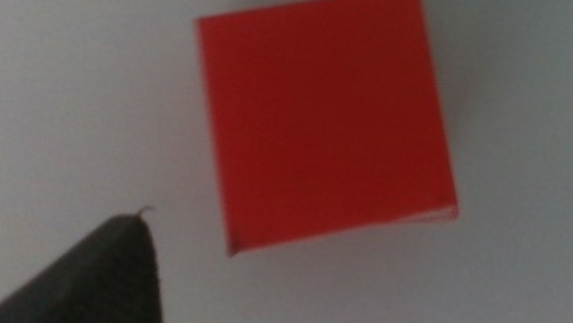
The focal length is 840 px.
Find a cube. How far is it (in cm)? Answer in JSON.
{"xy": [327, 119], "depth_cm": 17.9}
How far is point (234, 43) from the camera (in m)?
0.18
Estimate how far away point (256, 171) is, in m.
0.18
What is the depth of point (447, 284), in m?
0.23
